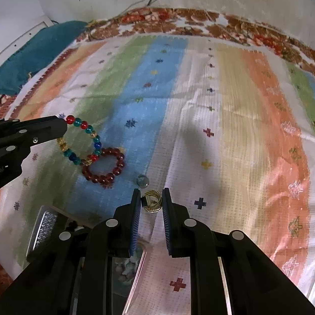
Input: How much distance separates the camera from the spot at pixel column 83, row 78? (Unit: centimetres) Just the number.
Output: 37.5
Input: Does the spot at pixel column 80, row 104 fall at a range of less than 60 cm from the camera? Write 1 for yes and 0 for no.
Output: 1
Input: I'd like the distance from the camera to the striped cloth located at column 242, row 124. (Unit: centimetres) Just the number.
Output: 24.7
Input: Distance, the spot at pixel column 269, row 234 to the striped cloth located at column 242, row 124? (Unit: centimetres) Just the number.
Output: 19.6
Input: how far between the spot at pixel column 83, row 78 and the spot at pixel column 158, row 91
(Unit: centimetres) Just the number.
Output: 24.7
